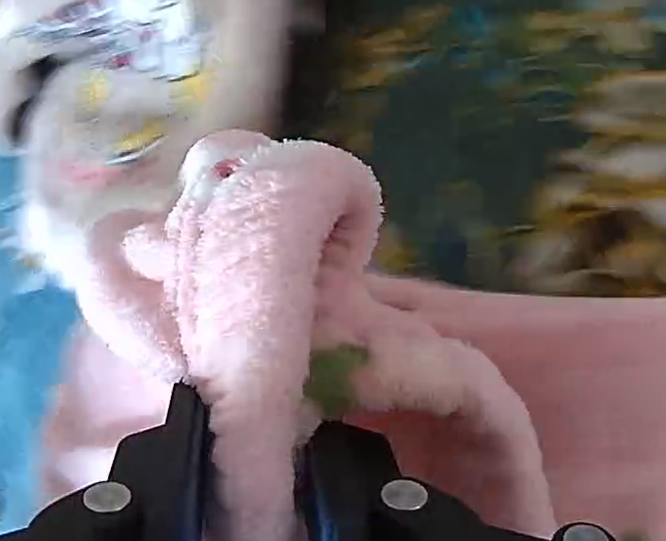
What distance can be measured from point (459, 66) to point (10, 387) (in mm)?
435

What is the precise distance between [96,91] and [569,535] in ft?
1.503

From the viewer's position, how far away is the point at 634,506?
174 millimetres

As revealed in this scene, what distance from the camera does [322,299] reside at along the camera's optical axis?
12.3cm

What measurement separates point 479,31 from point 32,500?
0.449 metres

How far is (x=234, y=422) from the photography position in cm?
10.3

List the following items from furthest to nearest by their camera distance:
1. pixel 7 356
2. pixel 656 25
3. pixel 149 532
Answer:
pixel 7 356 > pixel 656 25 > pixel 149 532

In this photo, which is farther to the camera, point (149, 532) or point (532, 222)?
point (532, 222)

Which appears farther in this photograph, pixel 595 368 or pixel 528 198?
pixel 528 198

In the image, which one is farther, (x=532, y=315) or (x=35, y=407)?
(x=35, y=407)

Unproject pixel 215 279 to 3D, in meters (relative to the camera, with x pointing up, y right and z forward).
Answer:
(-0.002, -0.023, 0.115)

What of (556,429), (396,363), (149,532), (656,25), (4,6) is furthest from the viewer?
(4,6)

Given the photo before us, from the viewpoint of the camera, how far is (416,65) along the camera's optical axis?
1.080ft

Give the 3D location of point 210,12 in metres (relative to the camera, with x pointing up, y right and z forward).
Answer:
(0.152, -0.070, 0.326)

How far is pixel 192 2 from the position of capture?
13.03 inches

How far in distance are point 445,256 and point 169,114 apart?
0.666ft

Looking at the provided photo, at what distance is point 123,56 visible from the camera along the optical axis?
415 millimetres

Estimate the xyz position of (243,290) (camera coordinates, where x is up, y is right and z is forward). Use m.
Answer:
(-0.004, -0.017, 0.112)

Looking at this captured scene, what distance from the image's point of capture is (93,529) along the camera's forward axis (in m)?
0.073

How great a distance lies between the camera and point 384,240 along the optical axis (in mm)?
308

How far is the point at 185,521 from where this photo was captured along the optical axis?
81 millimetres

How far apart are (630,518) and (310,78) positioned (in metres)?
0.309

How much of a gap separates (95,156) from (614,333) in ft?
1.183
